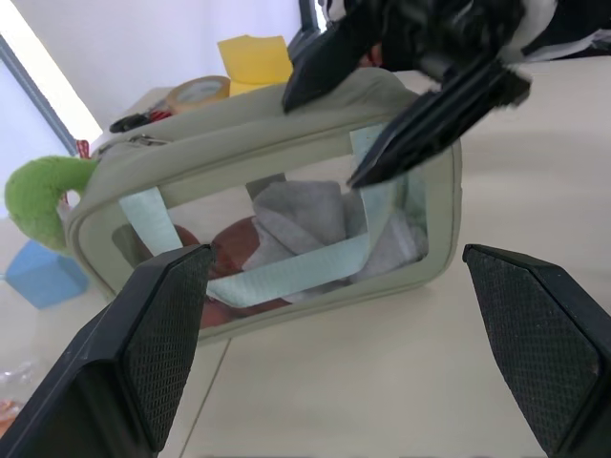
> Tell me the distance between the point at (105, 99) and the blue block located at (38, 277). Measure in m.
~0.584 meters
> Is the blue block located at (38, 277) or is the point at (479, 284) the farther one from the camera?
the blue block located at (38, 277)
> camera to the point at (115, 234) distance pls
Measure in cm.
~23.5 centimeters
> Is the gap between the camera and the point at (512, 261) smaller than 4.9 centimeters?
nope
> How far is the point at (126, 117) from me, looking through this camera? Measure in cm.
~62.4 centimeters
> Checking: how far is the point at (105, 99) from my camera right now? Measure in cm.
~80.7 centimeters
